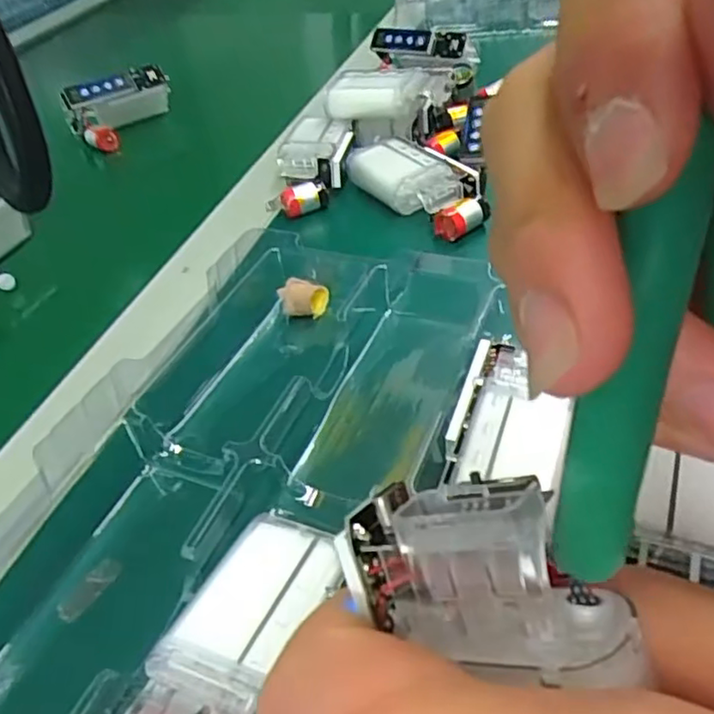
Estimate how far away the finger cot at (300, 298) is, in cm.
31.2
